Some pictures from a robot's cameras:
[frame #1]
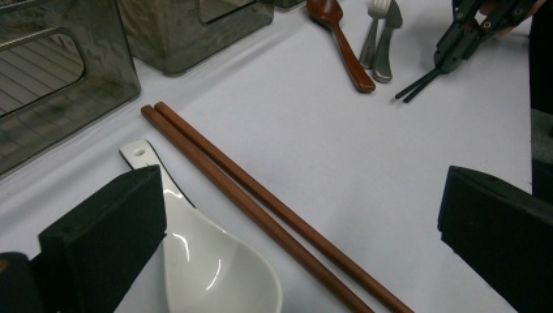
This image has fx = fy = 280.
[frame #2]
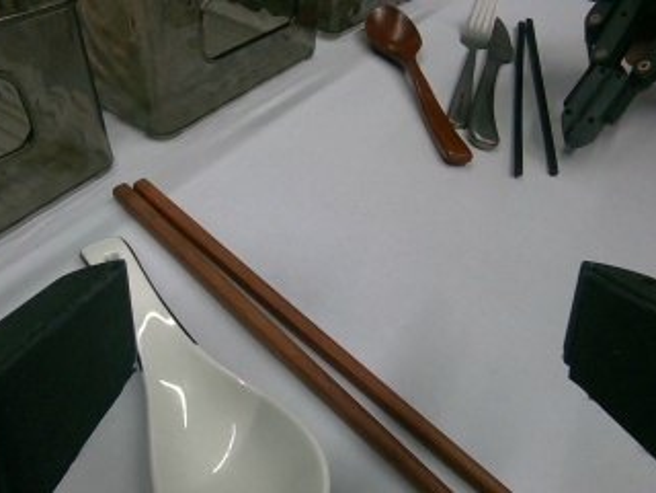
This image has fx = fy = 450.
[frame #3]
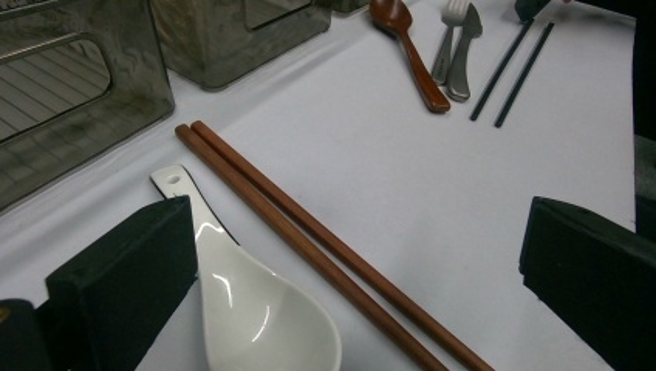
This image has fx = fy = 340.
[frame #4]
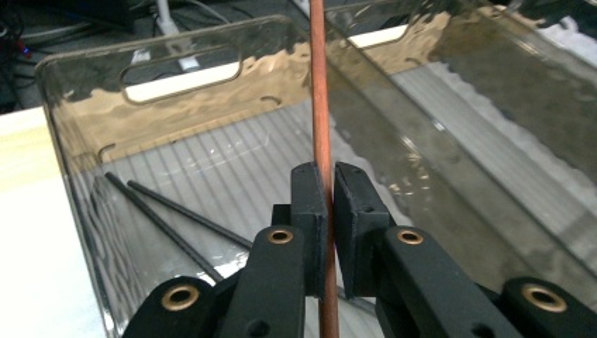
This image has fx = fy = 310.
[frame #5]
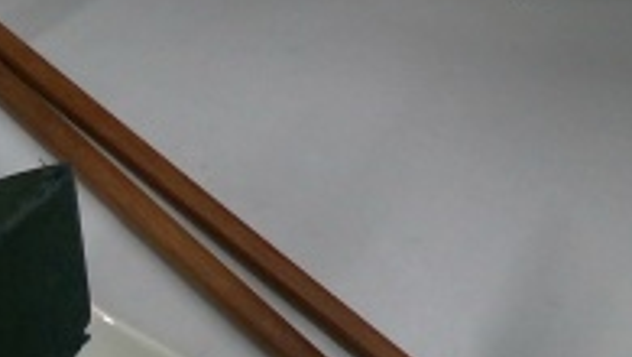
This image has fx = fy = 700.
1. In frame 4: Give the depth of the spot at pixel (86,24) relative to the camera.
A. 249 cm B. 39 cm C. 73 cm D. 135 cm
D
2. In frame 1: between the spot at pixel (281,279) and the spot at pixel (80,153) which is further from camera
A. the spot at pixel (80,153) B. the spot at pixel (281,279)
A
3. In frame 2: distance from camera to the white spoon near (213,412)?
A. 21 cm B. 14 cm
B
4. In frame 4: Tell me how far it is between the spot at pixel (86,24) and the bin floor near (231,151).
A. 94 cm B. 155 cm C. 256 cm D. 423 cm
B
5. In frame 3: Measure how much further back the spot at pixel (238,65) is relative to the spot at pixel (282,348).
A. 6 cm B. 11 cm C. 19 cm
B
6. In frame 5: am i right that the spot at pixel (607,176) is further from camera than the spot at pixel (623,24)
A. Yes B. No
B
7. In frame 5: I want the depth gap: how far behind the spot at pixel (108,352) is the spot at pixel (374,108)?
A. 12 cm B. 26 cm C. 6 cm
C
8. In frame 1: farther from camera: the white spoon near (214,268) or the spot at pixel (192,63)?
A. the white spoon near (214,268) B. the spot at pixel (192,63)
B
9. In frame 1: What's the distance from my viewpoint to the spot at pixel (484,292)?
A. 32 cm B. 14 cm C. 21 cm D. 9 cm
B
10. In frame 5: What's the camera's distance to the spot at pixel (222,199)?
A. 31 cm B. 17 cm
B
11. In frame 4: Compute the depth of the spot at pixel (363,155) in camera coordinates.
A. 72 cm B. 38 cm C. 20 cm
C
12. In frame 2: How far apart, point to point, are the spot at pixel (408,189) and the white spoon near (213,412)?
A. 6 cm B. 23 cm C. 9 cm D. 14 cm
D
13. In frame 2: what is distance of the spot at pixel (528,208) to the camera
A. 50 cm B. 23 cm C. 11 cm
B
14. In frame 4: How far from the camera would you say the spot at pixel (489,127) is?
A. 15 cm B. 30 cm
B
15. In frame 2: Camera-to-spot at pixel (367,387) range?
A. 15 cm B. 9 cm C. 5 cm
A
